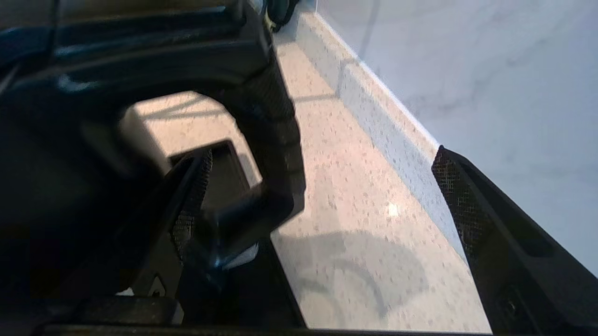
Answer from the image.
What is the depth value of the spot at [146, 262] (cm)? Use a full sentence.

In this image, the depth of the spot at [146, 262] is roughly 6.8 cm.

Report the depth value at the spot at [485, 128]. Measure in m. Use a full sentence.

The spot at [485, 128] is at a depth of 0.195 m.

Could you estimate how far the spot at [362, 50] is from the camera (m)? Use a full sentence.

The spot at [362, 50] sits 0.285 m from the camera.

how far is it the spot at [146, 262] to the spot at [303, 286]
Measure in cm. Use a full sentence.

The straight-line distance between the spot at [146, 262] and the spot at [303, 286] is 16.7 cm.

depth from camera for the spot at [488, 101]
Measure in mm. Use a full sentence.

In this image, the depth of the spot at [488, 101] is roughly 186 mm.

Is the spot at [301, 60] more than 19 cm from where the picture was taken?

Yes.

